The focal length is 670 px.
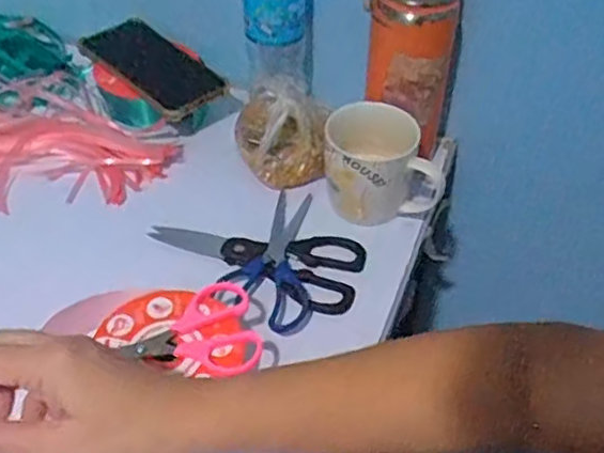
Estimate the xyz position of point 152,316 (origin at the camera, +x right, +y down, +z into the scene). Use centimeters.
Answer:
(-11.3, 6.9, 52.1)

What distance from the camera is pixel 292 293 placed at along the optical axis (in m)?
0.58

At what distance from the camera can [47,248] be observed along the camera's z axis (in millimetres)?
637

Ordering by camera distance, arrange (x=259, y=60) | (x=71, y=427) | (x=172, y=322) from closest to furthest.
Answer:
(x=71, y=427), (x=172, y=322), (x=259, y=60)

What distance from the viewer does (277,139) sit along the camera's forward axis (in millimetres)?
672

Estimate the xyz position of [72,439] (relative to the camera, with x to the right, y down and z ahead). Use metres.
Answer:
(-0.118, 0.110, 0.355)

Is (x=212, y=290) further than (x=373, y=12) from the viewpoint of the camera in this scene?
No

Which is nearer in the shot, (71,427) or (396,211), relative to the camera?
(71,427)

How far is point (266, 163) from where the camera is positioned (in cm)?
67.4

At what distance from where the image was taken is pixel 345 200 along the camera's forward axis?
63.5cm

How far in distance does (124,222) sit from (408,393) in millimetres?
354

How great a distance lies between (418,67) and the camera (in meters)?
0.61

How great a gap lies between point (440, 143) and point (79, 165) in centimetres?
38.0

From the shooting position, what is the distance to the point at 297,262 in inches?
24.19

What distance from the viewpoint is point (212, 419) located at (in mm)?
372

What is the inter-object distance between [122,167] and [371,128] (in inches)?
9.88

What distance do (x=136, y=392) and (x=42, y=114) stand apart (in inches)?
18.58

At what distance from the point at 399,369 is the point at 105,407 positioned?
0.16 meters

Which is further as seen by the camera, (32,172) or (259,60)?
(259,60)

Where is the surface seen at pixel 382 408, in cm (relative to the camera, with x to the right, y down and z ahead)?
(4.7, 10.5, 38.5)

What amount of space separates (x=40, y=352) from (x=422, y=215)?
1.251ft

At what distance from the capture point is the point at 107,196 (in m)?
0.66

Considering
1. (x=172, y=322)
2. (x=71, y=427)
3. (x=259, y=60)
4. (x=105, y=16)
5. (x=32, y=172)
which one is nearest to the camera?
(x=71, y=427)
